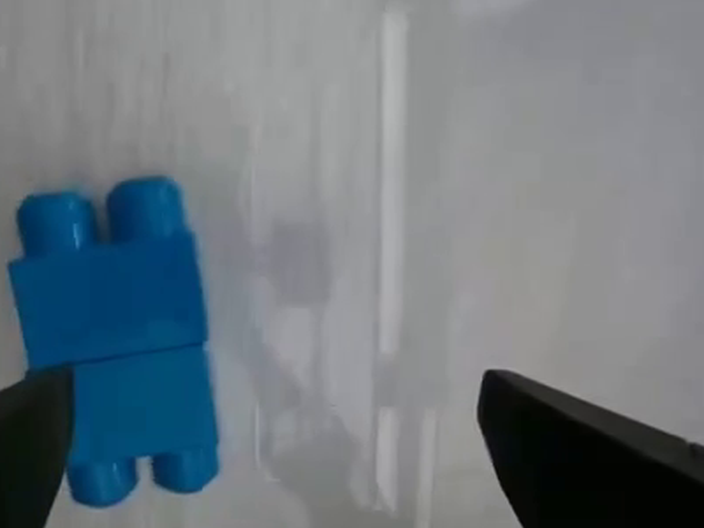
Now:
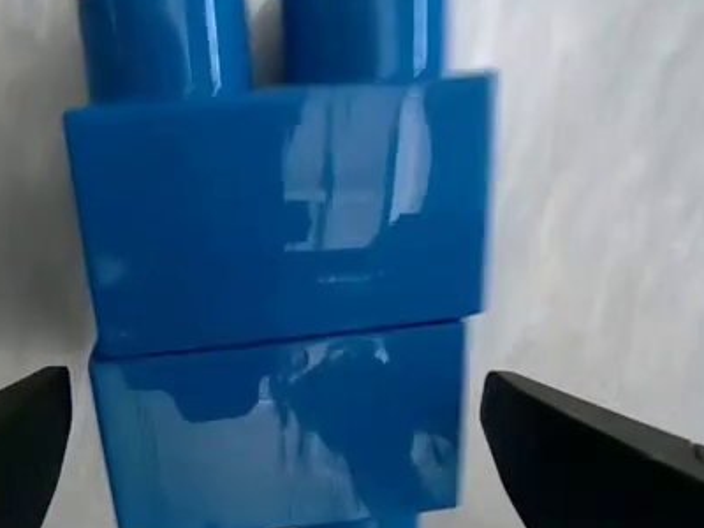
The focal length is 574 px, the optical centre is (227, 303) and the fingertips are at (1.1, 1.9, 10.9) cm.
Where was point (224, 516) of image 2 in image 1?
[104, 449]
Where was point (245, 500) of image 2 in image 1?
[116, 439]
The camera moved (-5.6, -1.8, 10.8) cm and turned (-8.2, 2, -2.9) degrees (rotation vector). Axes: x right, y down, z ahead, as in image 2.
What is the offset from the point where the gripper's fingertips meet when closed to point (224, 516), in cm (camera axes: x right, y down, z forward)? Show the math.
Match in image 1: (104, 449)
Lens distortion: small
Corrected for the turn = (104, 449) rotated by (8.2, -2, 2.9) degrees = (81, 358)
Shift in y = 358 − 516 = -158 px
Pixels from centre = 358 − 303 = 55 px
Depth = (focal length × move down − pixels from centre × move ahead) / shift = (574 × (-1.8) − 55 × 10.8) / (-158) = (-1033.2 − 594) / (-158) = -1627.2 / (-158) = 10.3 cm
Right of the camera = (x − centre x) × depth / focal length = (224 − 227) × 10.3 / 574 = -0.1 cm
Down from the camera = (y − centre y) × depth / focal length = (516 − 303) × 10.3 / 574 = 3.8 cm
From the fingertips = (right, down, depth) − fingertips = (-0.1, 3.8, 10.3) − (1.1, 1.9, 10.9) = (-1.2, 1.9, -0.6) cm
If I closed now, would that point be between the fingertips? maybe
